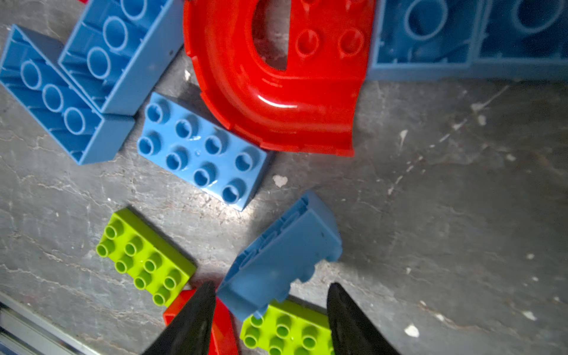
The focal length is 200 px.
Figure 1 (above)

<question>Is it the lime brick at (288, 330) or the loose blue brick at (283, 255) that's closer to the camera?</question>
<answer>the loose blue brick</answer>
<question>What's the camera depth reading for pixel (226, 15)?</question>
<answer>89 millimeters</answer>
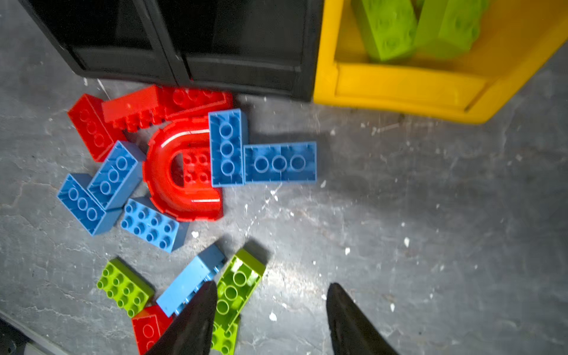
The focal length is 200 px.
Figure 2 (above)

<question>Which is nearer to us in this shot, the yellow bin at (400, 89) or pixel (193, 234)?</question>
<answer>the yellow bin at (400, 89)</answer>
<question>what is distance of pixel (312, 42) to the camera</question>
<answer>126 millimeters</answer>
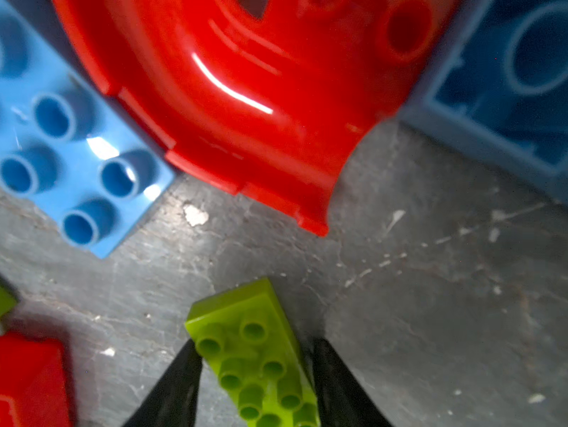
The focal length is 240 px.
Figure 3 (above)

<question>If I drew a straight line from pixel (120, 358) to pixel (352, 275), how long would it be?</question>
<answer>100 millimeters</answer>
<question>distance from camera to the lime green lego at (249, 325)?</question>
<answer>81 millimeters</answer>
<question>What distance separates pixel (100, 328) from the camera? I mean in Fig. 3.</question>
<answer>89 millimeters</answer>
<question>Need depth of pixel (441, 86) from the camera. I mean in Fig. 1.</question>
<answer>90 millimeters</answer>
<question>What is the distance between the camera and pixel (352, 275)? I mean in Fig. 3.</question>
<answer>87 millimeters</answer>
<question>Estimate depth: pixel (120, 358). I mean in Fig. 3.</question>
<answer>94 millimeters</answer>
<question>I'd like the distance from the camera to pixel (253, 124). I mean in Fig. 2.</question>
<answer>199 millimeters</answer>
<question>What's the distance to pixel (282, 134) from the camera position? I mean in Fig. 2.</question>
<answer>194 millimeters</answer>
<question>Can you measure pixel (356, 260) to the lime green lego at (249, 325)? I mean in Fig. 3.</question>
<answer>42 millimeters</answer>
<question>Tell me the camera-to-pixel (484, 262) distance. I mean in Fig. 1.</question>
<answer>101 millimeters</answer>
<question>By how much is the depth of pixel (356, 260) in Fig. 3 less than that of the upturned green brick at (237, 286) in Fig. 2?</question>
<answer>101 millimeters</answer>
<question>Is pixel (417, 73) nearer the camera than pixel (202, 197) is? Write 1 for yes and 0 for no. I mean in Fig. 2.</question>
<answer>1</answer>
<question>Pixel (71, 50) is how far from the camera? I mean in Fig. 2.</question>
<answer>186 millimeters</answer>
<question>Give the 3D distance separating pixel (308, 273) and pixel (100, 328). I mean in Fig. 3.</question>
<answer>86 millimeters</answer>
